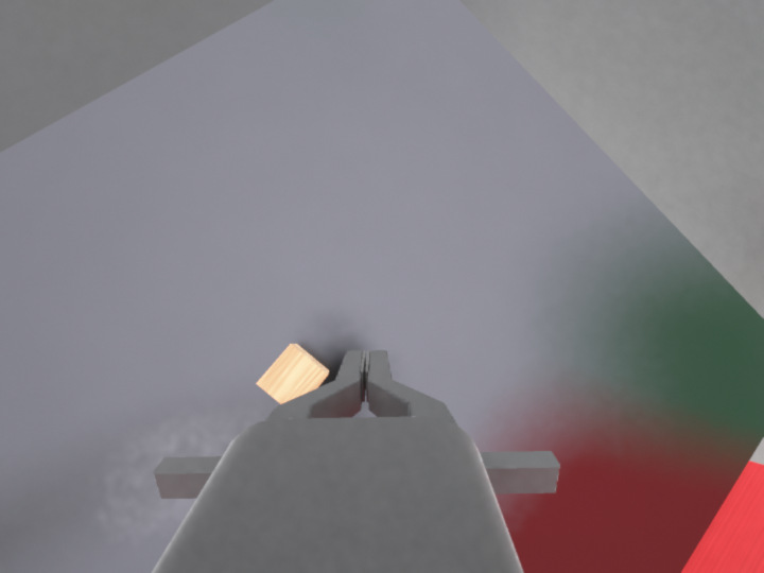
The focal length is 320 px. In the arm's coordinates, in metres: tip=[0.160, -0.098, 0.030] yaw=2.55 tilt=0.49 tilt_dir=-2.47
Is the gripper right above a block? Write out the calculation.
Block: at (293, 375)
Where the gripper would land: (356, 357)
Error right in the picture ≈ -0.041 m
Error up in the picture ≈ -0.008 m
Picture right, in the arm's axes = (cos(yaw), sin(yaw)) = (cos(2.55), sin(2.55)) = (-0.830, 0.558)
Picture up, in the arm's axes = (-sin(yaw), cos(yaw)) = (-0.558, -0.830)
Move = error right × picture right + error up × picture up = -0.041 × (-0.830, 0.558) + (-0.008) × (-0.558, -0.830) = (0.038, -0.016) m
Target = tip + move = (0.160, -0.098) + (0.038, -0.016) = (0.198, -0.114) m
Length of the move = √(0.038² + (-0.016)²) = 0.041 m
Lined up (within 0.02 m)? 0.041 ≥ 0.02, so no
